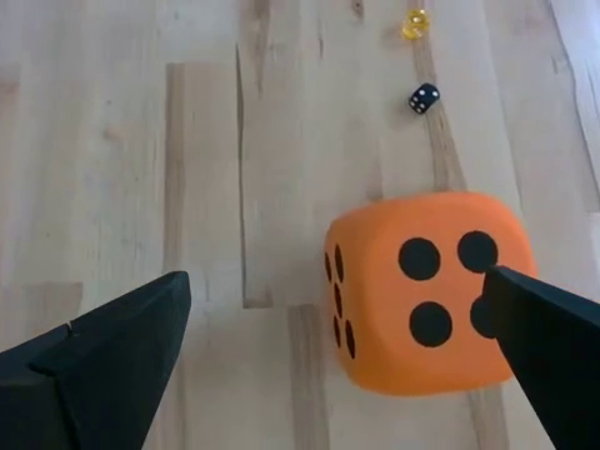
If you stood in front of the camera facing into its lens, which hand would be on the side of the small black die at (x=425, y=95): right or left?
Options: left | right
left

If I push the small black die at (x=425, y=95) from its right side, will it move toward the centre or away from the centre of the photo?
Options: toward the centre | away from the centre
toward the centre

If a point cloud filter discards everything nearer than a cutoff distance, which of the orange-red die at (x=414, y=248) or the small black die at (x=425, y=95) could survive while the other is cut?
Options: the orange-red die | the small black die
the small black die

